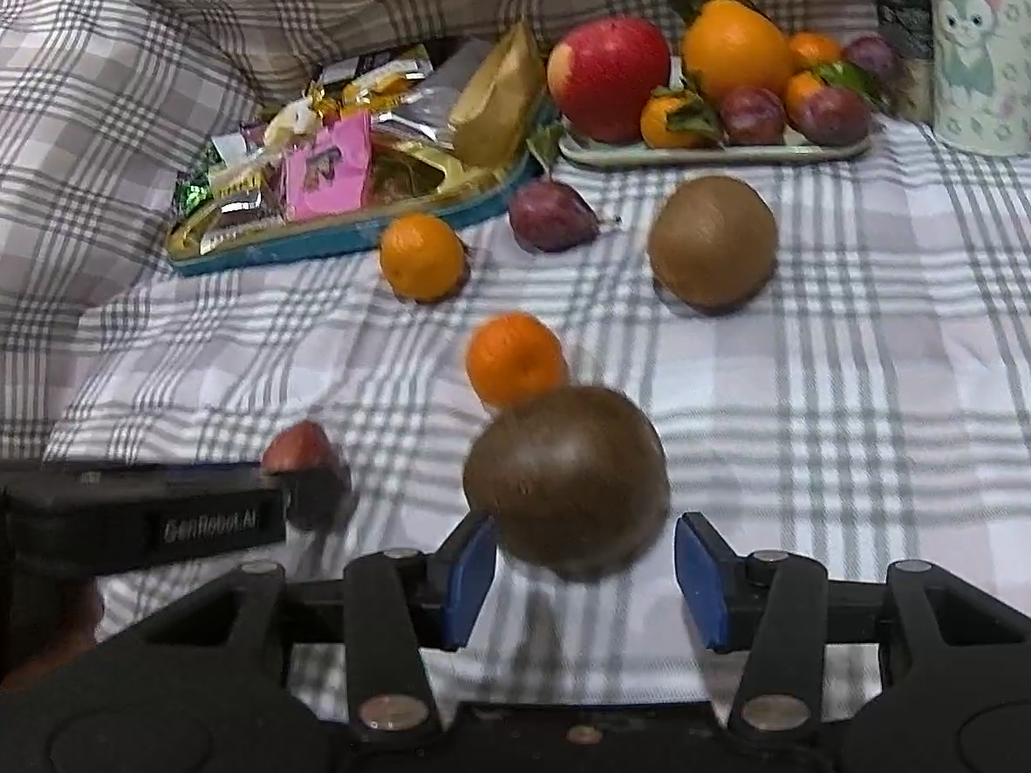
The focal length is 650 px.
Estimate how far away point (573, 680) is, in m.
0.193
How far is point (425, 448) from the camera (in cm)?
27.0
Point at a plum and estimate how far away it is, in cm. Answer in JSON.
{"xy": [754, 116], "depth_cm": 32.5}
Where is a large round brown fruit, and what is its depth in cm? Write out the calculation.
Position in the image: (714, 235)
Opposite edges: (675, 296), (754, 190)
Apparent span = √((754 - 675)² + (296 - 190)²) = 132 px
Actual span ≈ 5.8 cm
Distance = focal length × actual span / apparent span = 650 × 5.8 / 132 = 28.6 cm
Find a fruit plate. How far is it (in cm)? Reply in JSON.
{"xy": [604, 156], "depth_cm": 36.5}
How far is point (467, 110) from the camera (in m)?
0.360
